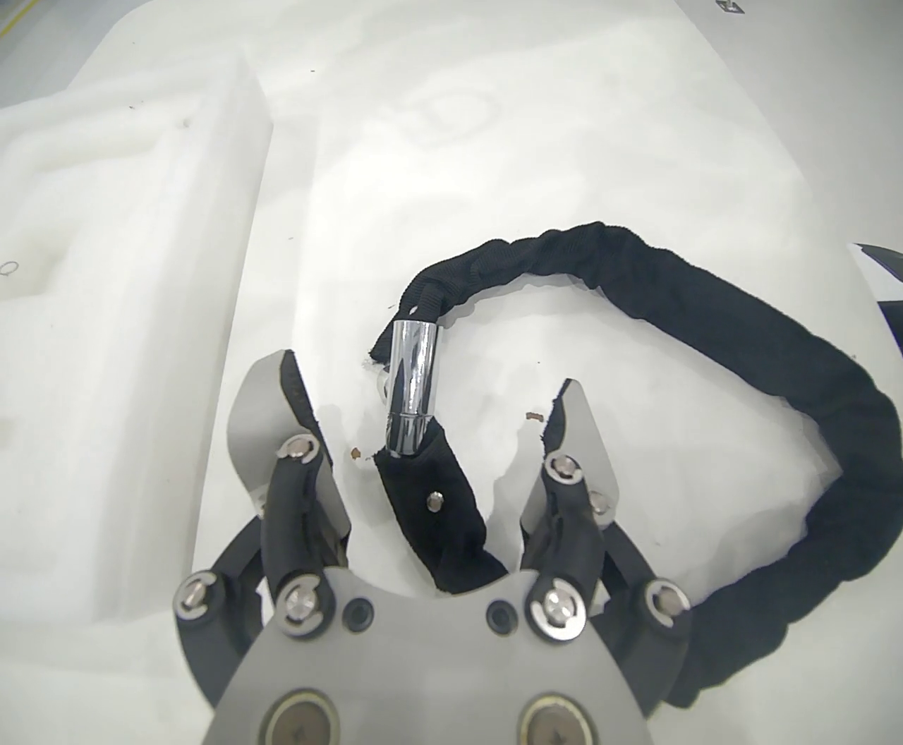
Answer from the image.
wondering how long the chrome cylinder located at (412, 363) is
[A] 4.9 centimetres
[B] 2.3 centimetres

A

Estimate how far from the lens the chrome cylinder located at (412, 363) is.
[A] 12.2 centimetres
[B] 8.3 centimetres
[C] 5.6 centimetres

A

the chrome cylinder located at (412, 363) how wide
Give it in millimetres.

17 millimetres.

